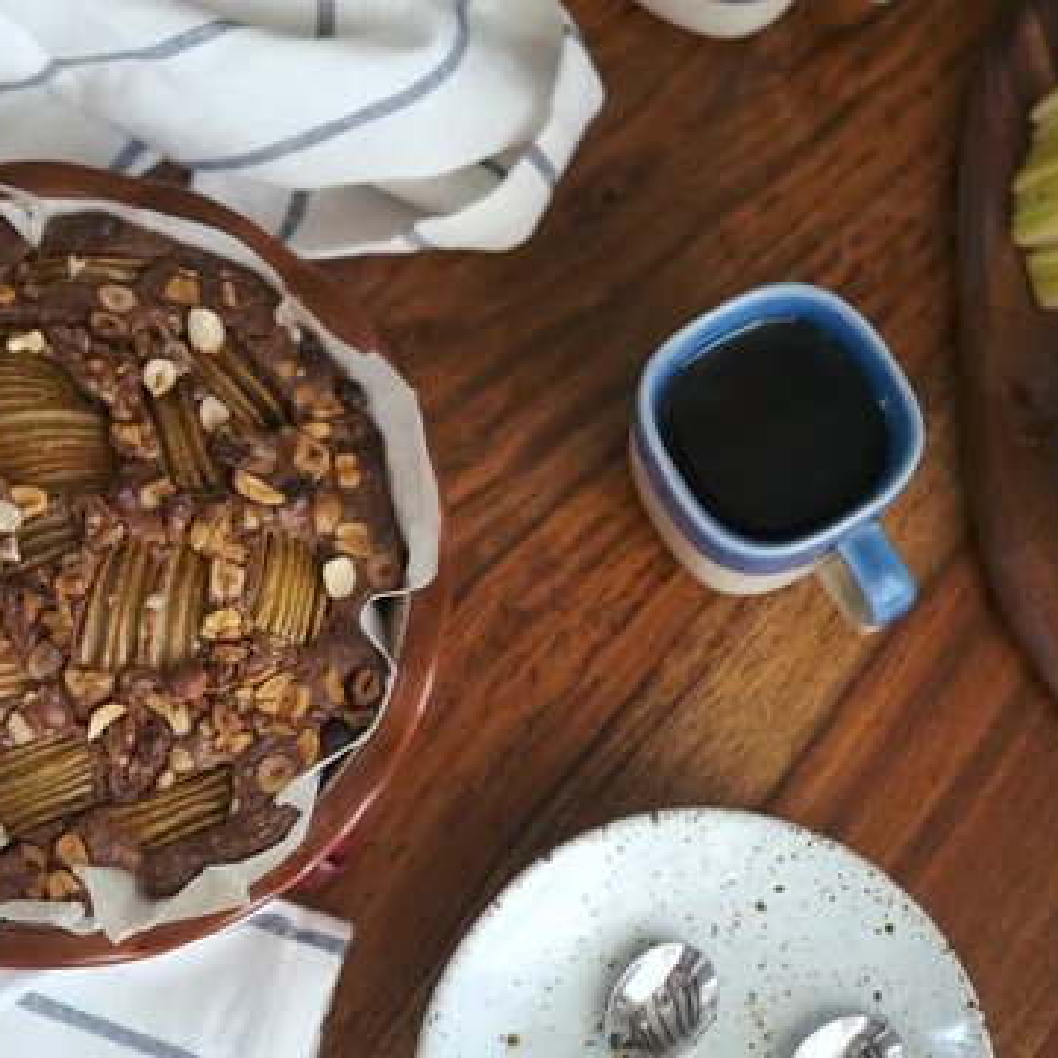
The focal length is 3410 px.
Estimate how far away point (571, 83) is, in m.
1.12
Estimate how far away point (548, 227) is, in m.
1.16
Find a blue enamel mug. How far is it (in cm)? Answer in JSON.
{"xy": [821, 542], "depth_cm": 106.7}
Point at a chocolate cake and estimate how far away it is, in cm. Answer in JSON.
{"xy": [42, 559], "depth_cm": 100.5}
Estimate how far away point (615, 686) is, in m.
1.13
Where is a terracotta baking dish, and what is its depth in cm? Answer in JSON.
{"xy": [24, 938], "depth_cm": 102.8}
